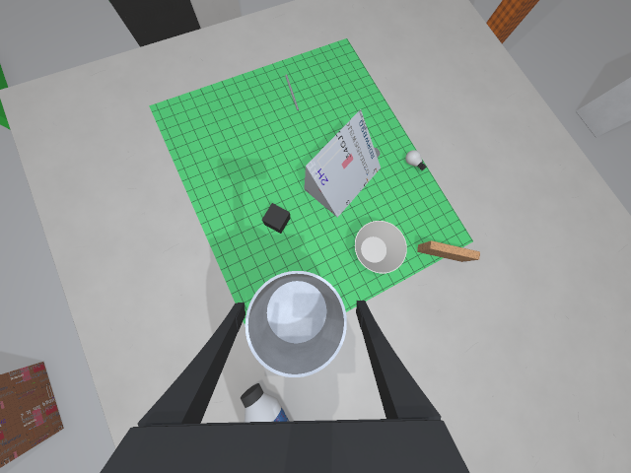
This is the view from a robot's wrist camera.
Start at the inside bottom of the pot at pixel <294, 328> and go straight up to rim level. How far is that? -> 10.5 cm
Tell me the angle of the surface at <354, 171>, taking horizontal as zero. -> 47 degrees
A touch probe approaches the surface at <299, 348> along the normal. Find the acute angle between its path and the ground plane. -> 6 degrees
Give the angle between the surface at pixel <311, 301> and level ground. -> 0 degrees
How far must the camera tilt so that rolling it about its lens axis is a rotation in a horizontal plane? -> 12 degrees
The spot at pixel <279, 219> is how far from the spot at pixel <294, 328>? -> 18.0 cm
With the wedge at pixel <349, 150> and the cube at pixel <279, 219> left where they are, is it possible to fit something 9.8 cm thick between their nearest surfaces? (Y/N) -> N
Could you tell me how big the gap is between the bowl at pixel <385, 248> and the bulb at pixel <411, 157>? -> 13.9 cm
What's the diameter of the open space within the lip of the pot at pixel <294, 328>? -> 11.5 cm
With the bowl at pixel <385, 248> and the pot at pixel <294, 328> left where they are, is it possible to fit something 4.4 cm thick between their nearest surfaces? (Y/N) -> Y
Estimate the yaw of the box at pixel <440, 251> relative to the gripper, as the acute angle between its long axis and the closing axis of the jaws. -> 13 degrees
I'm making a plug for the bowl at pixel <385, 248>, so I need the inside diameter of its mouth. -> 8.4 cm
